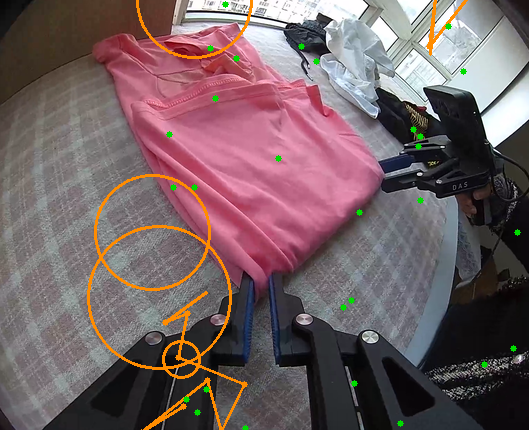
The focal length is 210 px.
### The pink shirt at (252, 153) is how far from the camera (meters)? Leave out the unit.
0.156

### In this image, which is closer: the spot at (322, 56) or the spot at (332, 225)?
spot at (332, 225)

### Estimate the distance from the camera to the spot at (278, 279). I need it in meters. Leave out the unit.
0.111

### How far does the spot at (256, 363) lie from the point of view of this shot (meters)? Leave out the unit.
0.098

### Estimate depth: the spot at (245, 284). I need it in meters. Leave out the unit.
0.105

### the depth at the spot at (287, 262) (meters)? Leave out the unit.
0.124

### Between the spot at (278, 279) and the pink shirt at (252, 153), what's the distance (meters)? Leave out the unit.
0.094

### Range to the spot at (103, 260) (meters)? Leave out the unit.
0.090

